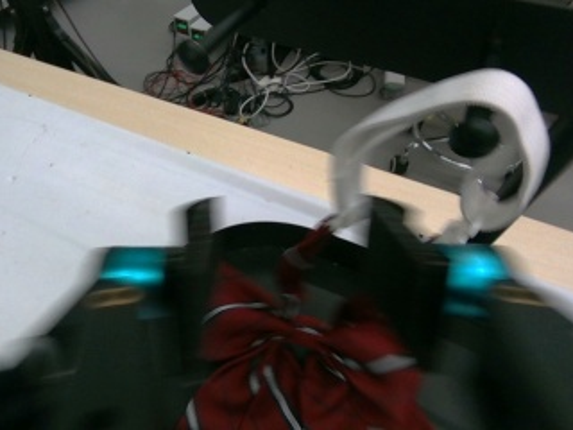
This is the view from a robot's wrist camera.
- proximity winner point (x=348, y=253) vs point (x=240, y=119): Point (x=348, y=253).
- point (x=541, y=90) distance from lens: 99 millimeters.
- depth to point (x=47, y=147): 334 millimeters.
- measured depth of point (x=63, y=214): 289 millimeters.
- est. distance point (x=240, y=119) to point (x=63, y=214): 1170 millimeters.
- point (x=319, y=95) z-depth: 1539 millimeters.
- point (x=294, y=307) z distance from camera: 248 millimeters.
